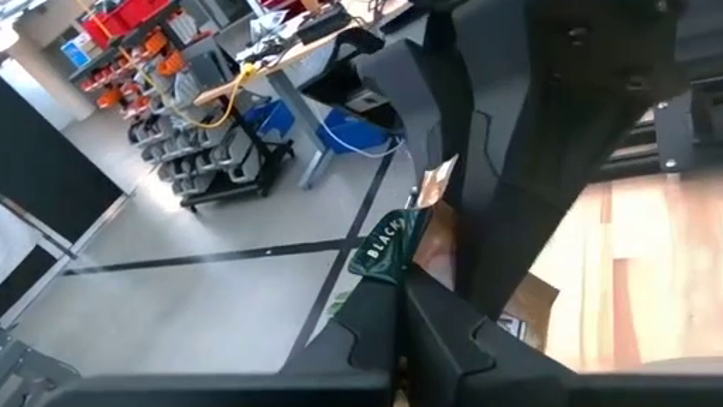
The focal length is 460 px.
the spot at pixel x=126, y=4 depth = 250.6cm
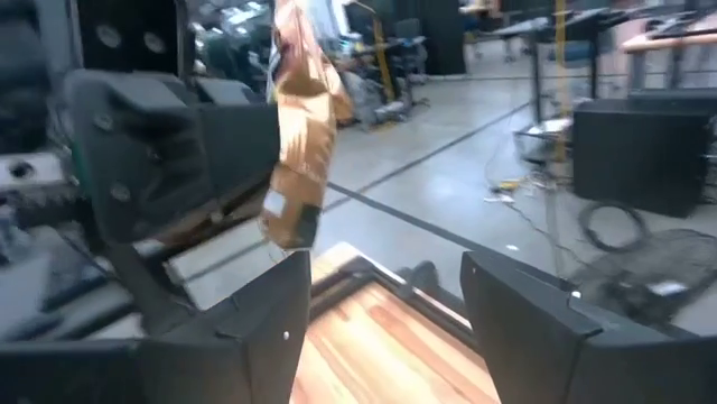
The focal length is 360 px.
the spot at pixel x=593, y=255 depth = 180.9cm
